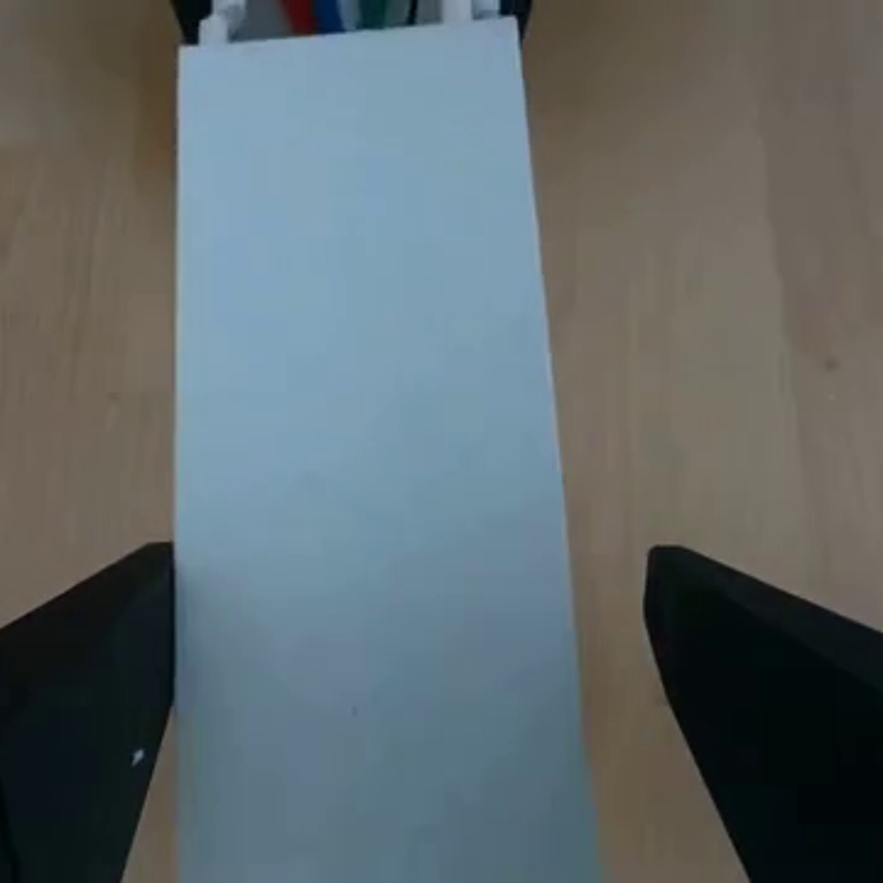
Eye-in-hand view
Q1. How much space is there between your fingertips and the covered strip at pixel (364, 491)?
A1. 1.8 cm

